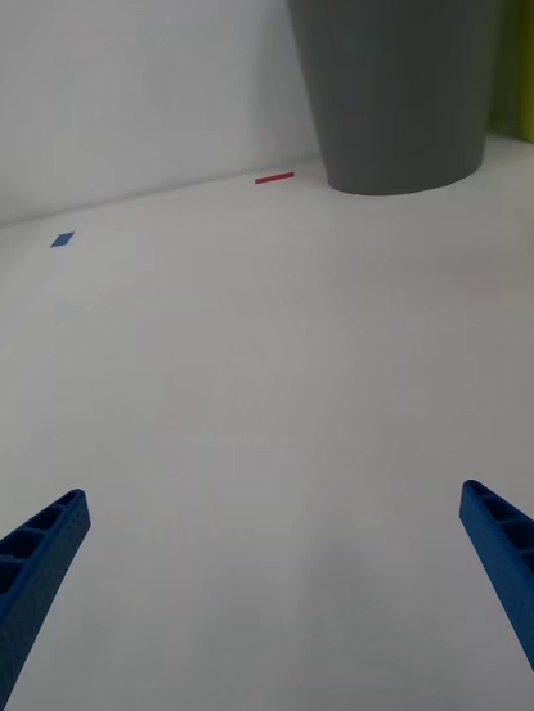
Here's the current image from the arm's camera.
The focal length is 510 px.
hey which is further back, the gray bin at (395, 57) or point (337, 511)
Answer in a sentence. Depth comparison of the gray bin at (395, 57) and point (337, 511): the farther is the gray bin at (395, 57).
what is distance between the gray bin at (395, 57) and point (466, 9)
Answer in a sentence. Going straight from the gray bin at (395, 57) to point (466, 9) covers 5.9 centimeters.
Say the depth of point (216, 142). Answer in a sentence. The camera depth at point (216, 142) is 59.8 centimeters.
How much more distant than point (526, 34) is point (94, 134)? Answer in a sentence. With point (526, 34) set to zero depth, point (94, 134) sits at 12.7 centimeters.
